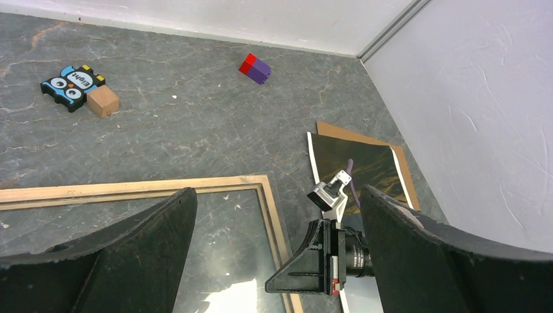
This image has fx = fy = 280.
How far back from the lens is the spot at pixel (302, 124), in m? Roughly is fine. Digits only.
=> 0.64
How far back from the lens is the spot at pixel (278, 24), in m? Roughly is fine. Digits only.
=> 0.69
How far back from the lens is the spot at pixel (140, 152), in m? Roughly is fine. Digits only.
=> 0.43
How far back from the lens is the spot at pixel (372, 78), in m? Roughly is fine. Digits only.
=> 0.92
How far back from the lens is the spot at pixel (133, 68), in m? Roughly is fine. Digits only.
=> 0.48
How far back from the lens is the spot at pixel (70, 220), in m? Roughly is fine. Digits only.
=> 0.35
